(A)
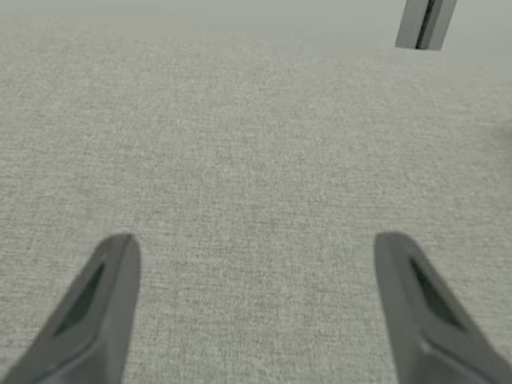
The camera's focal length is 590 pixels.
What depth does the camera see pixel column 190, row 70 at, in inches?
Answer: 14.6
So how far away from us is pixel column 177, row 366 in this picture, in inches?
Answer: 7.6
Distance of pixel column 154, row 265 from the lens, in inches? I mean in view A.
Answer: 8.8
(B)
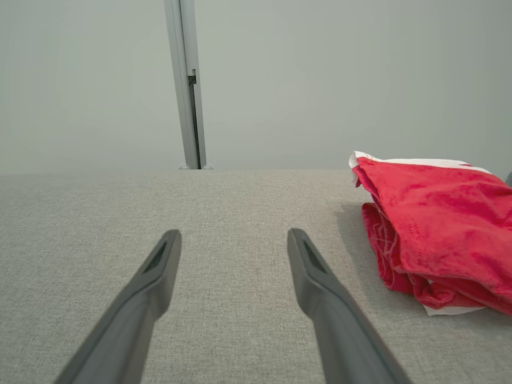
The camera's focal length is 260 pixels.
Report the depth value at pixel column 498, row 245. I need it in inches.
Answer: 7.9
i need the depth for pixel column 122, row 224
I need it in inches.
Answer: 11.5
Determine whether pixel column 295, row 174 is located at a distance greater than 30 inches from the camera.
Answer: No
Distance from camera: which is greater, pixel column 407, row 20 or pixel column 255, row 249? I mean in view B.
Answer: pixel column 407, row 20
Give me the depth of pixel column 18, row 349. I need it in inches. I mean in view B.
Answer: 6.6
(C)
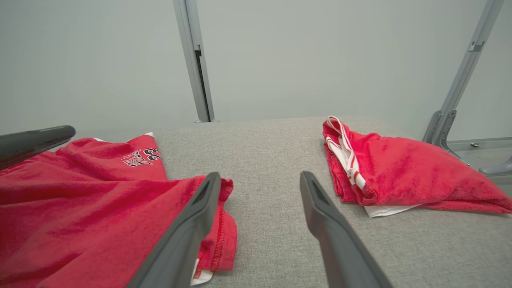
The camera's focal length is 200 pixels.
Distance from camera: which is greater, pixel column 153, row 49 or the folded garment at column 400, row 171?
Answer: pixel column 153, row 49
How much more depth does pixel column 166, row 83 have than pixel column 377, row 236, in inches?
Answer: 20.8
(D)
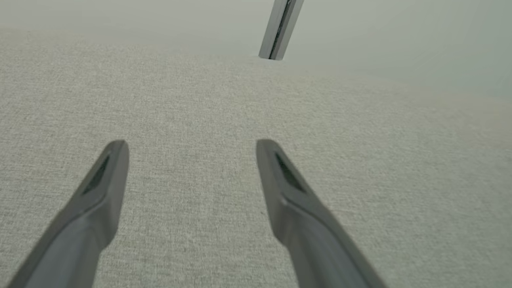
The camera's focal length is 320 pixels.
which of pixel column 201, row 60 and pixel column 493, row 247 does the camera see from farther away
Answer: pixel column 201, row 60
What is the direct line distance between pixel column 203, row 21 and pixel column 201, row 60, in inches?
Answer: 14.9
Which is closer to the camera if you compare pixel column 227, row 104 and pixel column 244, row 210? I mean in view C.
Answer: pixel column 244, row 210
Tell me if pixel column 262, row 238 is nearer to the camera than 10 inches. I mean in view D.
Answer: Yes
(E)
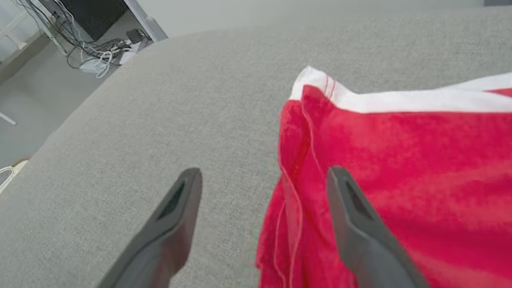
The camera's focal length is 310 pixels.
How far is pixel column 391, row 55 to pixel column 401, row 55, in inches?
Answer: 0.4
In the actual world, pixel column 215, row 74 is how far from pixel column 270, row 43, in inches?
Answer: 3.6
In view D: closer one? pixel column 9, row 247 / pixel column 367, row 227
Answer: pixel column 9, row 247
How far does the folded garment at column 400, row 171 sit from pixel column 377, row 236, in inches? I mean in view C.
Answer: 3.4
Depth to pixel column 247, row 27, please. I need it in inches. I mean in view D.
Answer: 30.1
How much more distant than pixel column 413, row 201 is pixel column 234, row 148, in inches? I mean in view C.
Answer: 4.9
